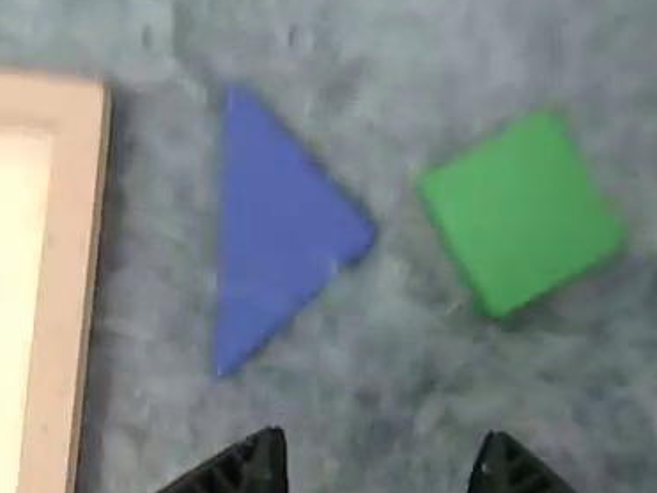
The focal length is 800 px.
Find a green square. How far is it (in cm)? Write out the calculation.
Position in the image: (521, 211)
Edge pixels: (482, 144), (561, 284)
Apparent size = sqrt((561 - 482)^2 + (284 - 144)^2) = 161 px
True size: about 3.6 cm
Depth = focal length * true size / apparent size = 800 * 3.6 / 161 = 17.9 cm
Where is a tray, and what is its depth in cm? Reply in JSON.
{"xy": [78, 297], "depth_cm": 17.0}
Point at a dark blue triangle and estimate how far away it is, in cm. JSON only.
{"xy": [275, 231], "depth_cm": 17.7}
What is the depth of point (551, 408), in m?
0.188
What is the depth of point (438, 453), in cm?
18.5
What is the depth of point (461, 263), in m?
0.182
